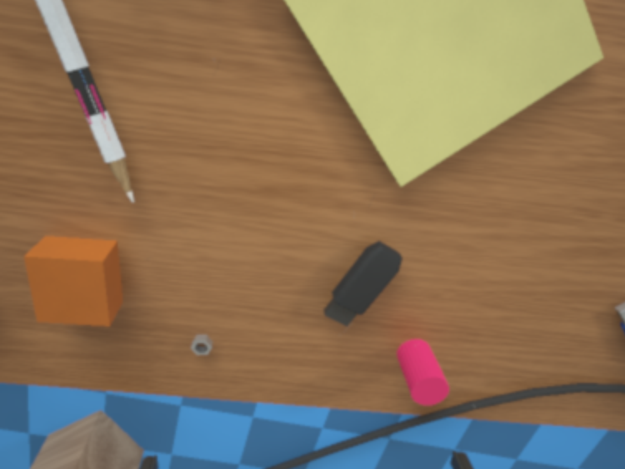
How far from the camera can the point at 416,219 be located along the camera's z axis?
0.215m

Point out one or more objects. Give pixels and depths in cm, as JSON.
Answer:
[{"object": "tile", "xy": [450, 10], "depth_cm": 17.3}, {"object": "pencil", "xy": [52, 9], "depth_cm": 15.7}, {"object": "plug", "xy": [363, 282], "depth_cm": 21.4}, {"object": "cap", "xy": [421, 372], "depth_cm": 22.3}, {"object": "block", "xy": [75, 280], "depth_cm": 19.0}, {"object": "nut", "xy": [201, 348], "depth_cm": 23.5}]

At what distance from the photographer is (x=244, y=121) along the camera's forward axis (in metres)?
0.189

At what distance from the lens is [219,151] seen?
0.634 ft

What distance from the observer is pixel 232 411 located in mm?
259

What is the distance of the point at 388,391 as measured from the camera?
0.854 ft

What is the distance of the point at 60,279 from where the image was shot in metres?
0.190

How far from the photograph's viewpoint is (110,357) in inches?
9.25

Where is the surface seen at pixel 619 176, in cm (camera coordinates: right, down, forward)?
(13.7, -2.6, 21.4)

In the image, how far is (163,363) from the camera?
9.43 inches

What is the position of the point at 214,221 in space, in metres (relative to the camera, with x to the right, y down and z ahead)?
(-0.046, -0.006, 0.207)
